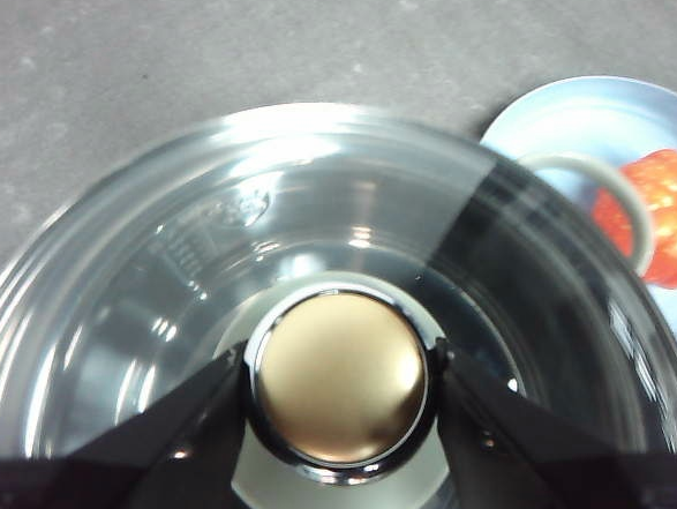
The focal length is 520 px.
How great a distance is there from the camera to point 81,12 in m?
0.418

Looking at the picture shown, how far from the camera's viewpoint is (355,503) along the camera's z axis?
13.5 cm

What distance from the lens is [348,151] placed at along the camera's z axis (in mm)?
223

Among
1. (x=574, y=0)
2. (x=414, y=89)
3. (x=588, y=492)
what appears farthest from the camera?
(x=574, y=0)

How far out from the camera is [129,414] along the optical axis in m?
0.093

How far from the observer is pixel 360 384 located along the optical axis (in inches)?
4.83

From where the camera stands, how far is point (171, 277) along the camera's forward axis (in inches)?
8.89

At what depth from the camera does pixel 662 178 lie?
0.309 metres

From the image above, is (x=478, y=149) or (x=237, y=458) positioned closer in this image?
(x=237, y=458)

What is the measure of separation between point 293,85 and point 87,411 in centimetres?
27.6

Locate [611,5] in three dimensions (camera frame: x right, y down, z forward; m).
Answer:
(0.225, -0.205, 0.430)

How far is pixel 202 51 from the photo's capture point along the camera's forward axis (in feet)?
1.332

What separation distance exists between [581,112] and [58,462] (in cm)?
40.4

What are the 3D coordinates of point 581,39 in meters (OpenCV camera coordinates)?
(0.193, -0.171, 0.416)

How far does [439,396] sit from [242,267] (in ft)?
0.455

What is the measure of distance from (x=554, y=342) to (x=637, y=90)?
0.265m

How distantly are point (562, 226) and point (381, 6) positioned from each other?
0.971ft

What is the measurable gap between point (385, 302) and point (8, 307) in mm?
139

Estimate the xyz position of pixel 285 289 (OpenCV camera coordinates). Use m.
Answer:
(-0.016, 0.010, 0.154)

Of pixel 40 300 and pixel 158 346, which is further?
pixel 158 346

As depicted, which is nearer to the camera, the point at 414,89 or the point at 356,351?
the point at 356,351

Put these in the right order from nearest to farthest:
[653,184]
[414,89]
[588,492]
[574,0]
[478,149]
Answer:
[588,492]
[478,149]
[653,184]
[414,89]
[574,0]

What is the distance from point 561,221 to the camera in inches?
8.16
